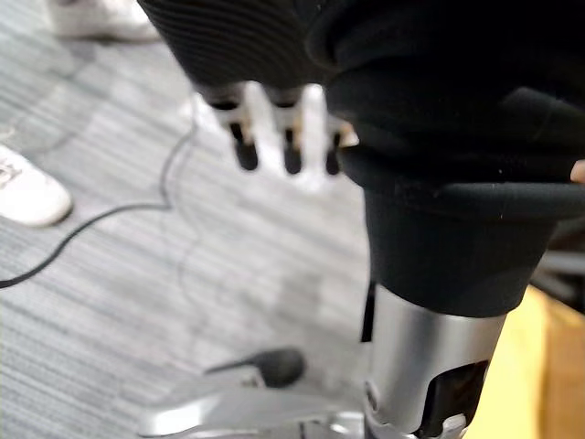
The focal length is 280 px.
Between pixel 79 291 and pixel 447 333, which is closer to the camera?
pixel 447 333

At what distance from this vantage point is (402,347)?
8.4 cm

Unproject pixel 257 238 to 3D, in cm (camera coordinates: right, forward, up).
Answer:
(-9.0, 57.6, -2.2)

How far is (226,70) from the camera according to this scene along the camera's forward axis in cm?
8.7

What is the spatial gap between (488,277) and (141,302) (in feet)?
1.80

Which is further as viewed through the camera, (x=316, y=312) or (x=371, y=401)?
(x=316, y=312)

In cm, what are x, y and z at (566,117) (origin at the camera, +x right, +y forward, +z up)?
(4.9, 5.1, 2.1)

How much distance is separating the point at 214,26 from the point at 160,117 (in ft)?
2.07

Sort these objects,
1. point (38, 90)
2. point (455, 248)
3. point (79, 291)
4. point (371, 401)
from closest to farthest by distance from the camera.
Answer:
point (455, 248) → point (371, 401) → point (79, 291) → point (38, 90)

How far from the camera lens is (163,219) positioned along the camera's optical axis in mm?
543

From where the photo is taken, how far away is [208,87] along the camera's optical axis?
96 millimetres

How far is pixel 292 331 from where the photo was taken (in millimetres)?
533

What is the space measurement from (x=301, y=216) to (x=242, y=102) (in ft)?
1.63

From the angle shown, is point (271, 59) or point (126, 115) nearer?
point (271, 59)

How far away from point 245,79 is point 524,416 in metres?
0.55

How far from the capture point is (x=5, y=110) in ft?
1.73

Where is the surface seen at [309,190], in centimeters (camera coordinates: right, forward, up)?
(2.0, 64.0, 8.6)

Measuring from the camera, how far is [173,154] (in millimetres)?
587

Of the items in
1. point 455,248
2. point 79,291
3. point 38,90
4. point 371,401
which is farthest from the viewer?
point 38,90

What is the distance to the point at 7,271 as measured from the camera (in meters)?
0.46

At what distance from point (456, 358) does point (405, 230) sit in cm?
4.2

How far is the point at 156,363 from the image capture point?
1.541 feet

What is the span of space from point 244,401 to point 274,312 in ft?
0.73
